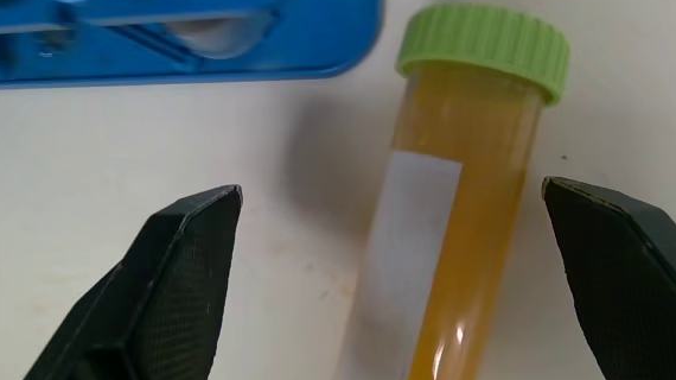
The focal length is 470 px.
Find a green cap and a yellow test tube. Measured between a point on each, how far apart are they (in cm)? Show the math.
Green cap: pixel (504, 40), depth ≈ 9.1 cm
Yellow test tube: pixel (483, 68), depth ≈ 9.3 cm
Difference across the image ≈ 0.6 cm
Depth difference = 9.3 − 9.1 = 0.2 cm
Distance = √(difference across the image² + depth difference²) = √(0.6² + 0.2²) = 0.6 cm
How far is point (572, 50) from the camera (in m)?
0.112
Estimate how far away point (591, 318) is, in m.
0.082
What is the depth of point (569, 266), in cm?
8.9
